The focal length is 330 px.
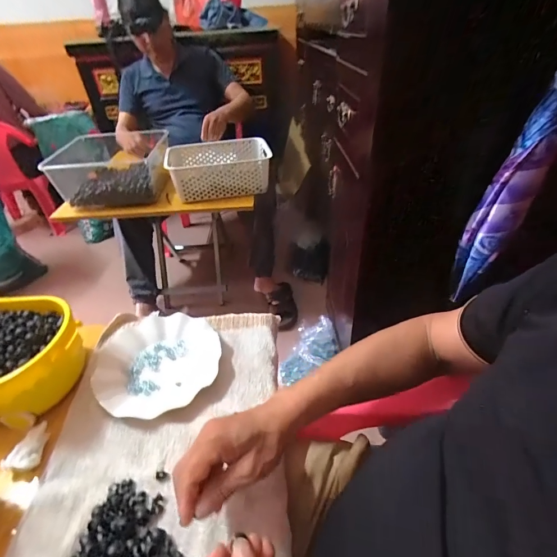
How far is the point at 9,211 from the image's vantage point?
2120 millimetres

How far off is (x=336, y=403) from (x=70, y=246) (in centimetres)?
193.6

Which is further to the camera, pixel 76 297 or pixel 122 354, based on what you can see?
pixel 76 297

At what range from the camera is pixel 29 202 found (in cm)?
216.7

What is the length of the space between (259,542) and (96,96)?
1996 mm

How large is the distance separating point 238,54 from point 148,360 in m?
1.650

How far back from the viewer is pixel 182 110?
1.461 metres

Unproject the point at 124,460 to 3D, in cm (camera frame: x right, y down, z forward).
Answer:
(-19.0, 22.5, 40.8)

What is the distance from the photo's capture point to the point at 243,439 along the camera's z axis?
314mm

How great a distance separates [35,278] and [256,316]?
153.7 cm

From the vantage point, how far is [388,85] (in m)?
0.602

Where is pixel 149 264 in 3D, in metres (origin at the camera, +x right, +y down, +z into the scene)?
(-0.518, -0.058, 1.330)

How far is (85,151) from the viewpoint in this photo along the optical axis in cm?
169.8

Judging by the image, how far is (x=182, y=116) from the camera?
1.468m

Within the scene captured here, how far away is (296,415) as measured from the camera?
1.144 feet

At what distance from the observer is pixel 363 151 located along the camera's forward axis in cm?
77.8

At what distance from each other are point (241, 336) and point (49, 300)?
0.299 meters

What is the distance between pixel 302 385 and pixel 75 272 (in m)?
1.670

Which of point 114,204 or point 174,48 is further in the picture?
point 174,48

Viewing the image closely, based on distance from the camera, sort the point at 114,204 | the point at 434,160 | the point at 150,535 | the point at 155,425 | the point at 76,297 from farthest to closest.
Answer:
the point at 76,297 > the point at 114,204 > the point at 434,160 > the point at 155,425 > the point at 150,535

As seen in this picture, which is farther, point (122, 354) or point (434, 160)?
point (434, 160)

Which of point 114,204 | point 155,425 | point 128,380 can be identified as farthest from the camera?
point 114,204

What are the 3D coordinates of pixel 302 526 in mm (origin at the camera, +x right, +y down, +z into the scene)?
(28, 294, 393)
